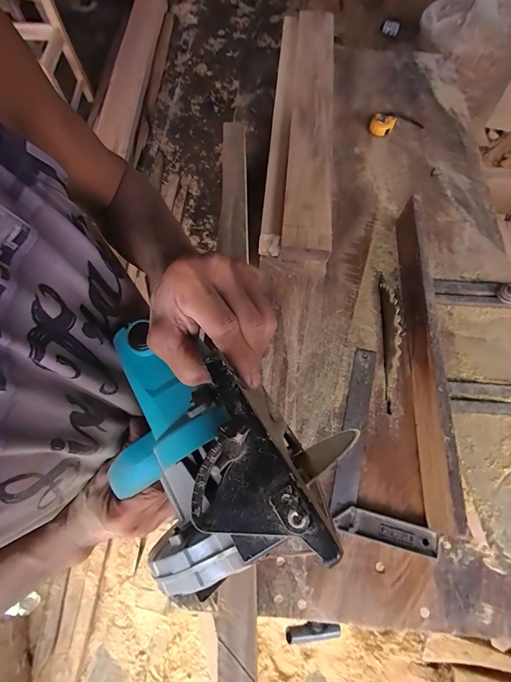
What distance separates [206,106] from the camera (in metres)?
2.224

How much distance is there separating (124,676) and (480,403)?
1483 millimetres

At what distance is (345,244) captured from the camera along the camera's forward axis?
0.808 meters

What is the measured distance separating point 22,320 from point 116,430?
0.150 meters

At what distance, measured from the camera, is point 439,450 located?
546mm

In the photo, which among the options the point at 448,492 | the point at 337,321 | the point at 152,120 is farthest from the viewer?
the point at 152,120

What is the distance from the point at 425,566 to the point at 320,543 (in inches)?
21.22

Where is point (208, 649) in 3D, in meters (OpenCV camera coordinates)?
(-0.167, 1.096, 1.148)

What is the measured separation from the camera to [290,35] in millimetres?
1012

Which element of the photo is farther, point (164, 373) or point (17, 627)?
point (17, 627)

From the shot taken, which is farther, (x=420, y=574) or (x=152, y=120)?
(x=152, y=120)

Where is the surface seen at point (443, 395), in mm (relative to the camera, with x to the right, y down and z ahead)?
(327, 95, 561)

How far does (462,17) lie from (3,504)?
6.720ft

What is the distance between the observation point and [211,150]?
2067 millimetres

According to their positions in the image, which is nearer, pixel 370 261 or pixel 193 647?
pixel 370 261

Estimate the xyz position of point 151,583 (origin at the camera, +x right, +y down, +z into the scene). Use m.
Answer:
(-0.392, 0.917, 1.223)

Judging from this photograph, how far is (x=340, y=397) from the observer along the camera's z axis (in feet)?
2.174

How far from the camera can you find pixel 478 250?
78.1 centimetres

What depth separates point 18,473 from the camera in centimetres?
21.9

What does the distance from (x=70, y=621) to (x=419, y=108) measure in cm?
210.0

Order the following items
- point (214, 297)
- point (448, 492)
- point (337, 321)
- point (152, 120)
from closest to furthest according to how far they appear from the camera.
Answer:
point (214, 297), point (448, 492), point (337, 321), point (152, 120)

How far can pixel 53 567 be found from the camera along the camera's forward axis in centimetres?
33.2

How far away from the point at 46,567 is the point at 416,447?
0.604m
